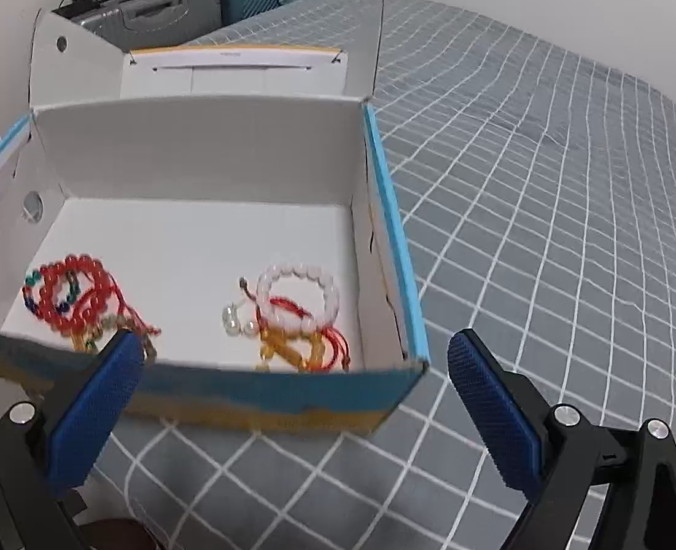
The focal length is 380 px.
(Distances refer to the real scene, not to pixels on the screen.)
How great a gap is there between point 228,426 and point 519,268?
0.991 feet

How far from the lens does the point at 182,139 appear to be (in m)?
0.307

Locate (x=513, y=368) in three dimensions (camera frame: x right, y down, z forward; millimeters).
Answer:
(144, 79, 280)

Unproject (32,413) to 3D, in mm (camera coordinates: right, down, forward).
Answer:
(-64, 33, 58)

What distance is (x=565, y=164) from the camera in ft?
1.708

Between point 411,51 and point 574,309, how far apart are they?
720 millimetres

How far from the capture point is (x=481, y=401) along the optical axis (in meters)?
0.095

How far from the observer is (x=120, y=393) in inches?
3.50

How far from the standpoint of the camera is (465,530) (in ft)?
0.647

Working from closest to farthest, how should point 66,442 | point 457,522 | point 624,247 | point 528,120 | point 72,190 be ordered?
1. point 66,442
2. point 457,522
3. point 72,190
4. point 624,247
5. point 528,120

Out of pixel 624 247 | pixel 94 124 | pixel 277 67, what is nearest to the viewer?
pixel 94 124

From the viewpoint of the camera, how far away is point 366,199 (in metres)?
0.285

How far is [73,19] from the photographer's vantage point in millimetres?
557

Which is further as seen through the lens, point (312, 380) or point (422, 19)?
point (422, 19)

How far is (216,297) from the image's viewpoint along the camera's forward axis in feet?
0.980

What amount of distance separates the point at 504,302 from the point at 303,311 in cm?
18.1

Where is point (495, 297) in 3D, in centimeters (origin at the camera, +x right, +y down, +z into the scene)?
(14.5, 2.3, 32.7)

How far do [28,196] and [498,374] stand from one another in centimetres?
40.7

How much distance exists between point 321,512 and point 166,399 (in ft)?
0.385

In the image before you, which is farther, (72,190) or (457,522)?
(72,190)

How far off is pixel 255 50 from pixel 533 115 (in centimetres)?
53.5

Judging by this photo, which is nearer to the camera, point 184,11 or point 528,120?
point 528,120

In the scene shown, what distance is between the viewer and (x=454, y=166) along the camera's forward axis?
0.464 meters
